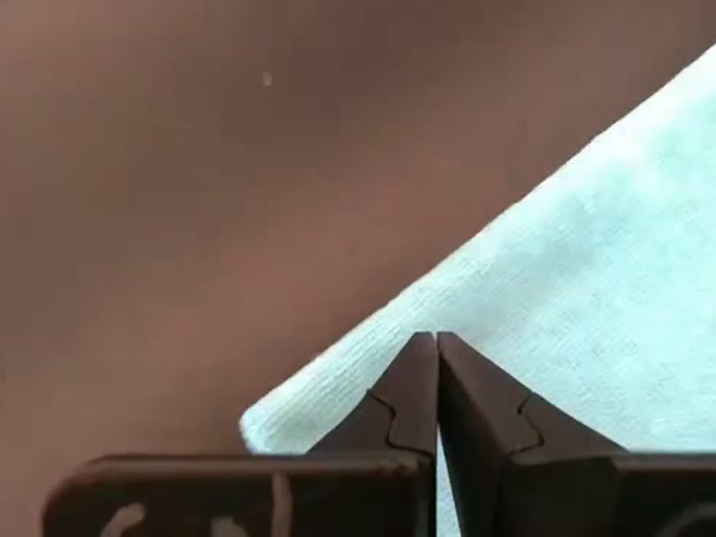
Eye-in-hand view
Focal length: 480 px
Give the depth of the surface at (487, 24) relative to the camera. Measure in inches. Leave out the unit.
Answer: 6.0
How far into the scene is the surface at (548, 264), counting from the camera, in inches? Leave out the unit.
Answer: 5.1
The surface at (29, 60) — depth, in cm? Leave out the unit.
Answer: 16.0
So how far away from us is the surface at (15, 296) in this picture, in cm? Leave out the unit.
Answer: 14.5
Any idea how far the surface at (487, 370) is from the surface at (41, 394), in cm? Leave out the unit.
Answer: 12.6
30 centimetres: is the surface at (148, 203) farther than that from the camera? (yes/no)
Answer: No.
